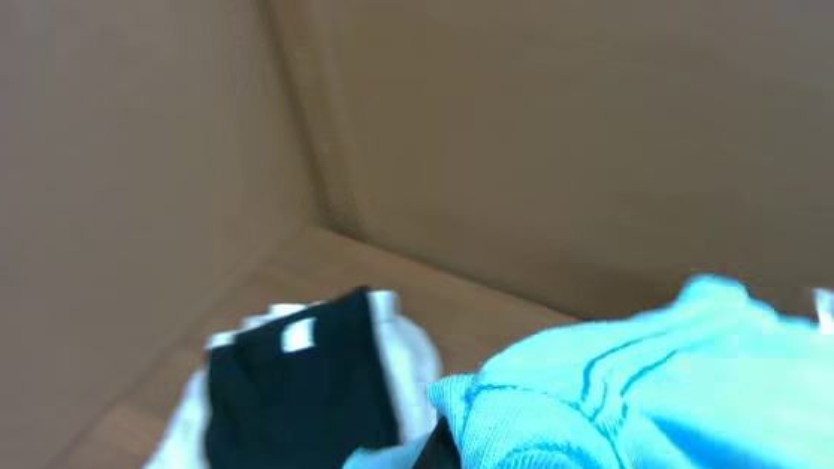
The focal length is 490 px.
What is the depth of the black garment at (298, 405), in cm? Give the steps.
Physical span ≈ 17.4 cm
Edge pixels: (206, 433), (383, 380)
Span in pixels = √((383 − 206)² + (433 − 380)²) = 185 px
Distance from the camera = focal length × physical span / span in pixels = 490 × 17.4 / 185 = 46.1 cm
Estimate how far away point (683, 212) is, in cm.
52.0
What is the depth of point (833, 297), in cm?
50.9
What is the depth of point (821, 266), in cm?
49.1
